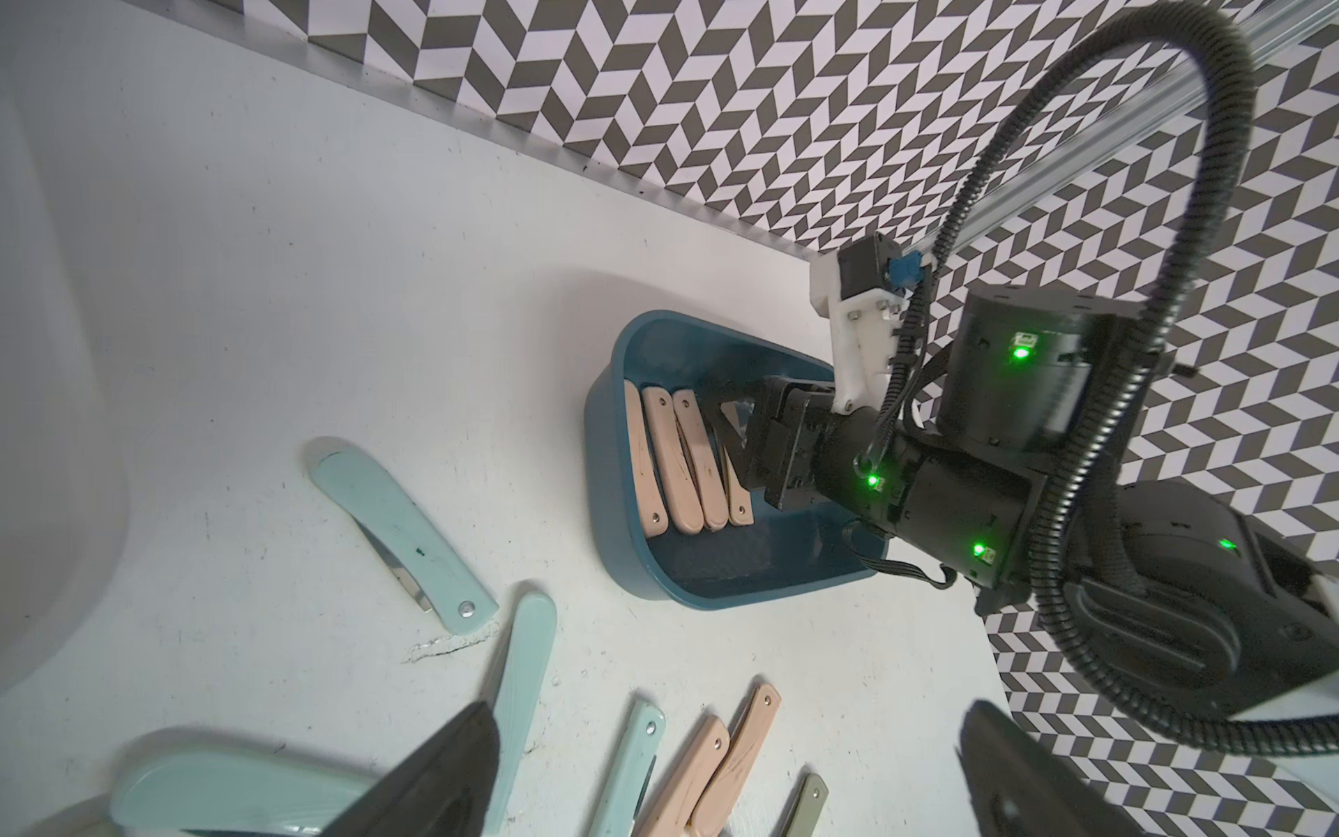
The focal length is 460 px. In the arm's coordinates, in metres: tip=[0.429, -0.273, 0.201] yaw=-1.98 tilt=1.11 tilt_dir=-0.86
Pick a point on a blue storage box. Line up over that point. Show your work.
Blue storage box: pixel (783, 556)
Where the gripper would land: (455, 705)
Offset right in the picture ≈ 0.235 m
Offset up in the picture ≈ 0.104 m
Picture right, in the arm's axes = (cos(yaw), sin(yaw)) = (cos(-1.98), sin(-1.98)) = (-0.398, -0.917)
Picture up, in the arm's axes = (-sin(yaw), cos(yaw)) = (0.917, -0.398)
Move = offset right × picture right + offset up × picture up = 0.235 × (-0.398, -0.917) + 0.104 × (0.917, -0.398) = (0.002, -0.257) m
Target = tip + move = (0.429, -0.273) + (0.002, -0.257) = (0.431, -0.530) m
Length of the move = √(0.002² + (-0.257)²) = 0.257 m
Lined up already (within 0.02 m)? 0.257 ≥ 0.02, so no
